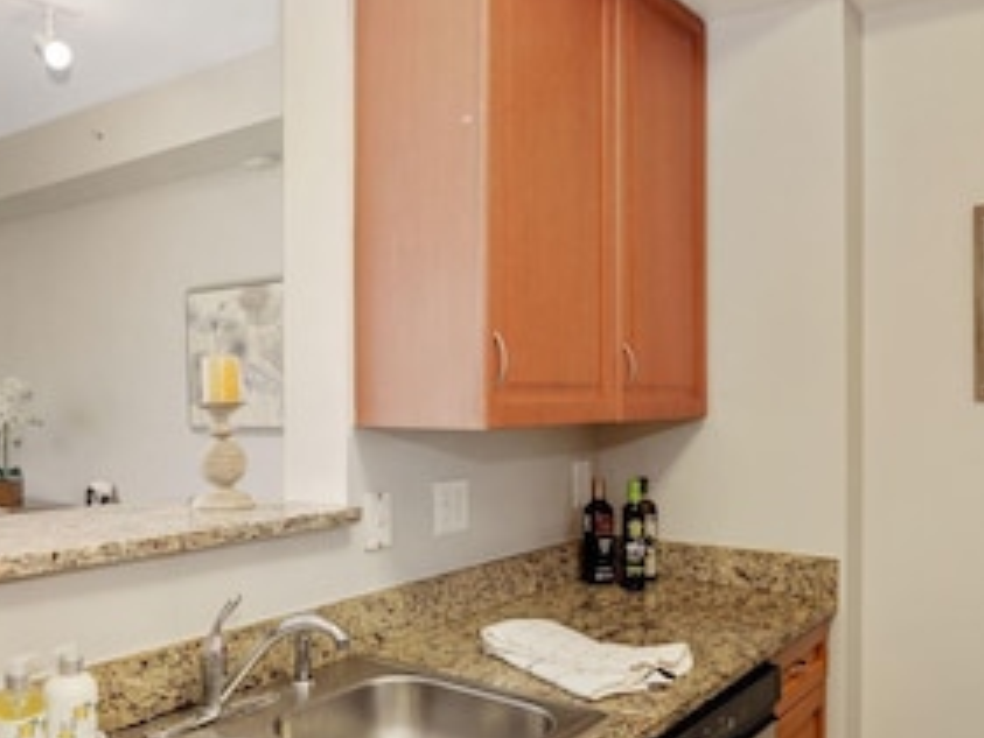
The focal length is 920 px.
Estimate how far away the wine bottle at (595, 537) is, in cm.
245.3
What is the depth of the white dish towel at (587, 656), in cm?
170.1
